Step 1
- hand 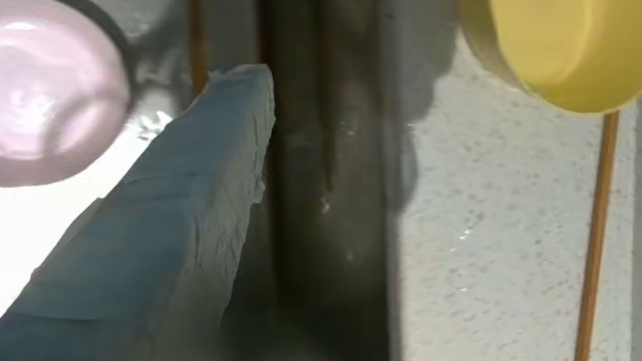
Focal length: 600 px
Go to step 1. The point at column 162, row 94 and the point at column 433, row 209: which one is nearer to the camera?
point at column 433, row 209
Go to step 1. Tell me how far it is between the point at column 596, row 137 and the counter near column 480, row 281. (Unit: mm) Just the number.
107
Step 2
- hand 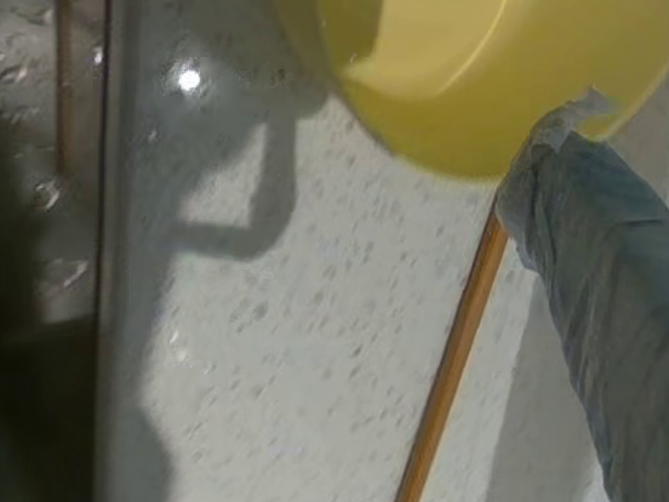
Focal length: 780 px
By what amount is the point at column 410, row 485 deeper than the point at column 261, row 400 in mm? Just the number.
46
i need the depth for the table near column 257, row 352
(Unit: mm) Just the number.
255
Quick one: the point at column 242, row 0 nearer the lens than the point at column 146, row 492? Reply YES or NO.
YES.
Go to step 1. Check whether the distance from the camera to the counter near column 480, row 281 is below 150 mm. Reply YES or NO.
NO.
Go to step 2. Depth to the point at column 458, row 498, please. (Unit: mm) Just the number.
333
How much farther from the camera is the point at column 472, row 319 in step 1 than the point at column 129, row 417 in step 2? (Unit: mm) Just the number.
84
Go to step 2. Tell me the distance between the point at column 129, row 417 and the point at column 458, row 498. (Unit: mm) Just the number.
150
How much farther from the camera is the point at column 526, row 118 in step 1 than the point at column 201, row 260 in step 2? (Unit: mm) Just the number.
82
